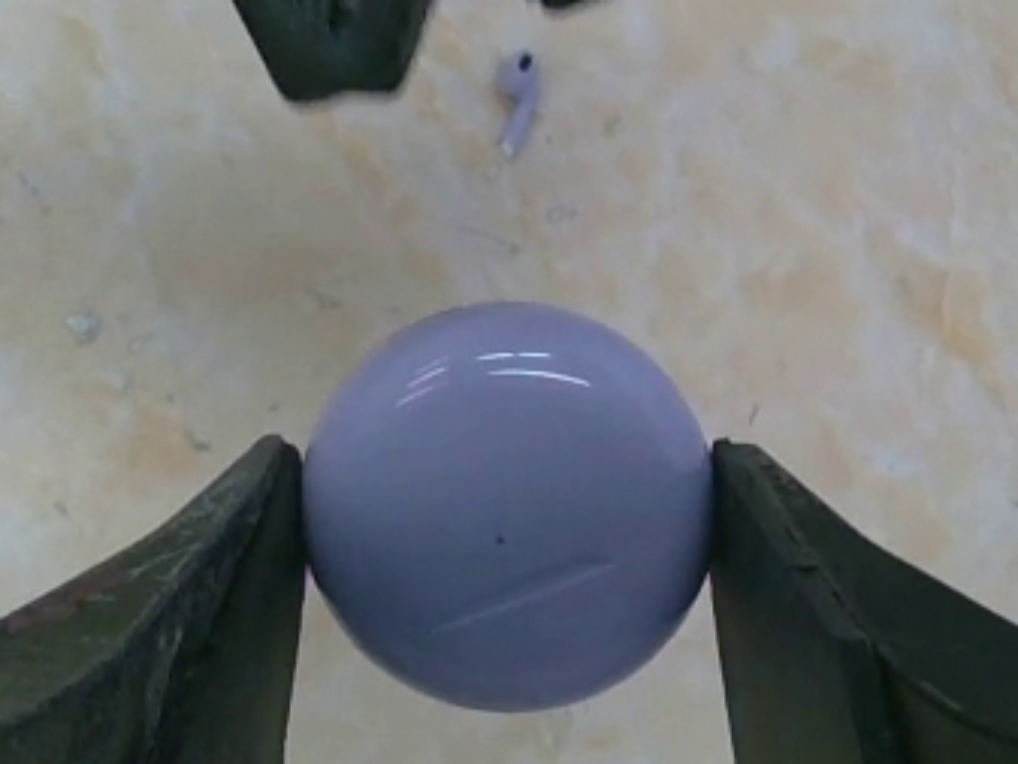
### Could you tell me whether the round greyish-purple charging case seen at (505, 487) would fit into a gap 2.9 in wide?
yes

